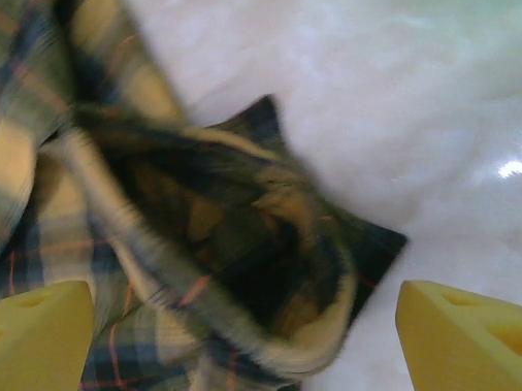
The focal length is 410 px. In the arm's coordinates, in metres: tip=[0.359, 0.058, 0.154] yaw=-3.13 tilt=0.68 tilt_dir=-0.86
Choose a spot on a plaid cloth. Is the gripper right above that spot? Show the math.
Plaid cloth: at (131, 205)
Going straight down, the gripper lands at: (364, 223)
Gap right in the picture ~ -0.082 m
Gap up in the picture ~ 0.014 m
Picture right, in the arm's axes = (cos(yaw), sin(yaw)) = (cos(-3.13), sin(-3.13)) = (-1.000, -0.012)
Picture up, in the arm's axes = (-sin(yaw), cos(yaw)) = (0.012, -1.000)
Move = gap right * picture right + gap up * picture up = -0.082 * (-1.000, -0.012) + 0.014 * (0.012, -1.000) = (0.082, -0.013) m
Target = tip + move = (0.359, 0.058) + (0.082, -0.013) = (0.441, 0.045) m
Distance to move = sqrt(0.082**2 + (-0.013)**2) = 0.083 m
Lined up (within 0.02 m)? 0.083 >= 0.02, so no
